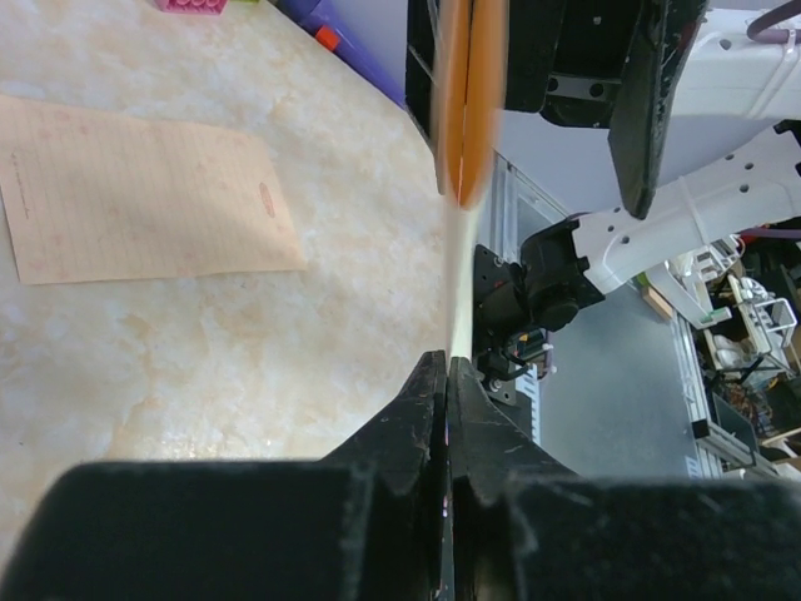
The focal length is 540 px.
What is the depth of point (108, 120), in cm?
40.9
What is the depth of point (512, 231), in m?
0.753
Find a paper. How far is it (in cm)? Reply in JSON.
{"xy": [142, 199], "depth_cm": 40.1}
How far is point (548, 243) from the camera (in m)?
0.534
